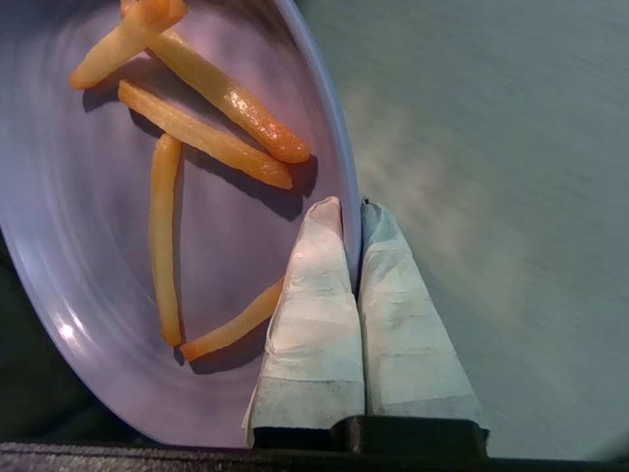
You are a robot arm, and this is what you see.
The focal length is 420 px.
Depth to point (377, 130), please. Use meters. A rough figure will do. 0.20
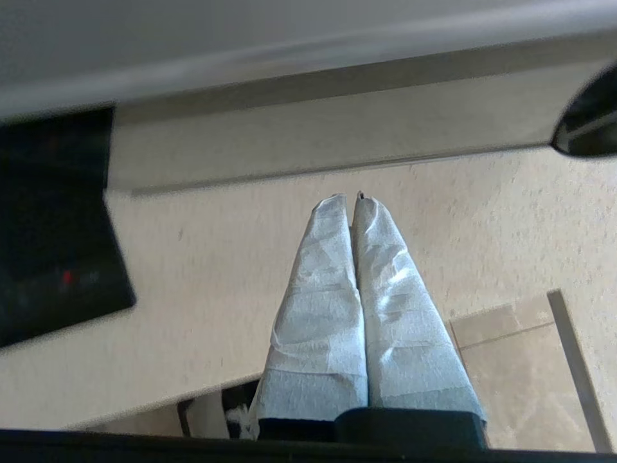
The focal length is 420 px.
Depth to point (236, 344), please. Use meters. A rough figure will do. 0.40
